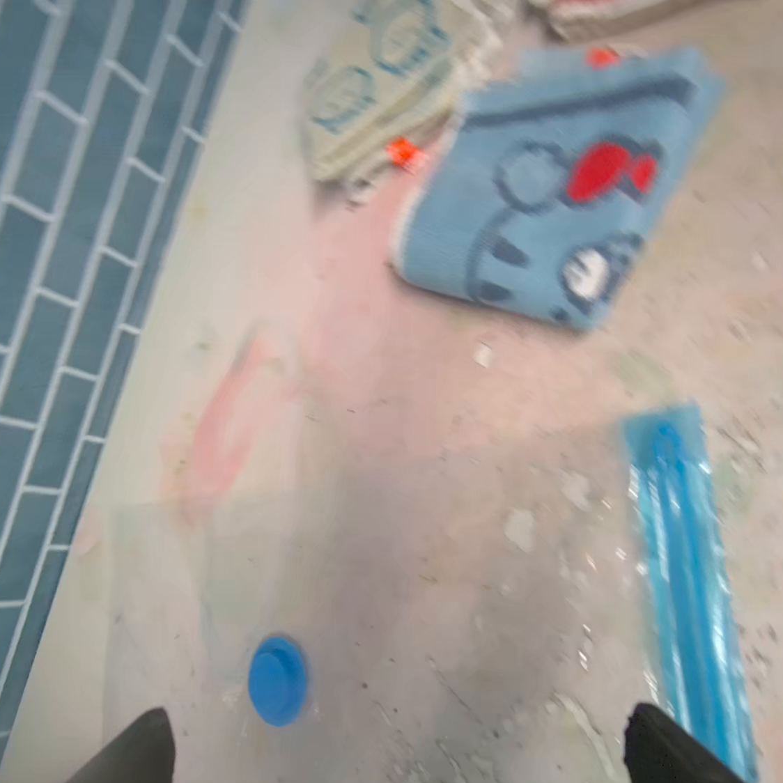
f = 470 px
Operator: The blue towel at (555,181): lateral and vertical shift needed to align the TCP? Spell it out.
Robot: Right by nine centimetres and up by nine centimetres.
Operator: Left/right offset of the blue cap with respect to the end effector? Spell it out.
Robot: Left by eight centimetres.
Operator: Distance the end effector must still advance to come level with the blue cap? Spell it out.
Robot: Fifteen centimetres.
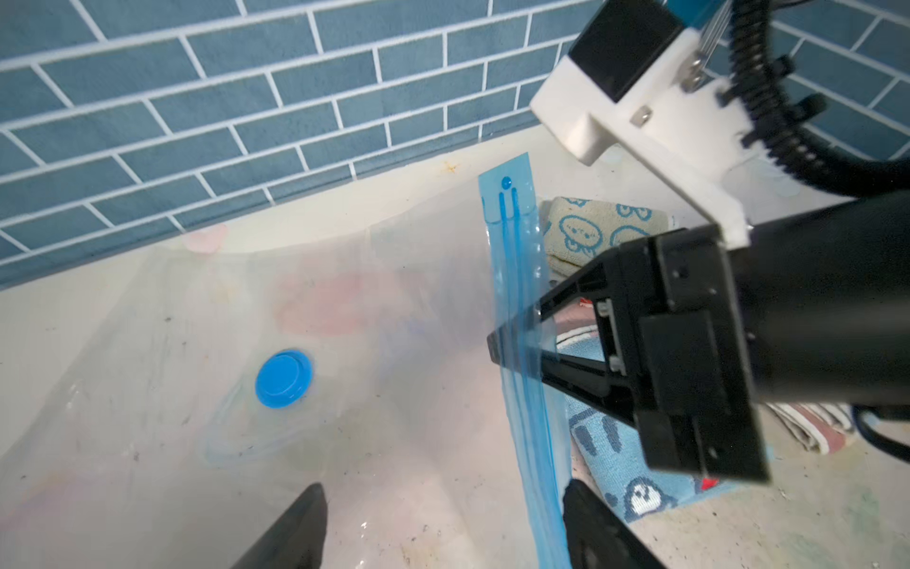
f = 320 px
Operator: The towel at (586,226): lateral and vertical shift needed to align the TCP? Spell it out.
Robot: Right by fifteen centimetres and up by zero centimetres.
Operator: Left/right offset of the blue cap at (286,372) with respect to the end effector? Spell it out.
Robot: Left by fourteen centimetres.
Operator: Distance the end effector must still advance to come level with the towel at (586,226)? Spell it out.
Robot: Twenty-eight centimetres.
